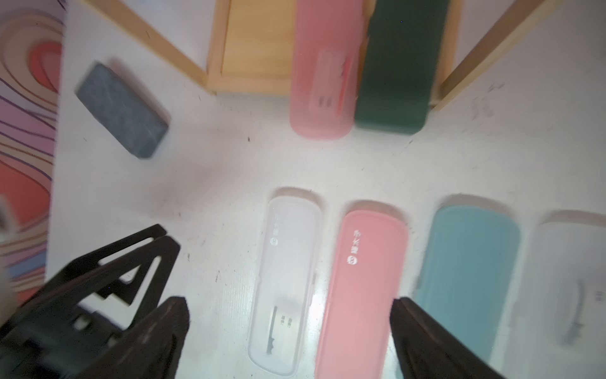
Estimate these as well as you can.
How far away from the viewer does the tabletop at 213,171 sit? around 324 millimetres
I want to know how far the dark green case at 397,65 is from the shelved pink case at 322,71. around 77 millimetres
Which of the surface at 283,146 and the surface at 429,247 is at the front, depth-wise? the surface at 429,247
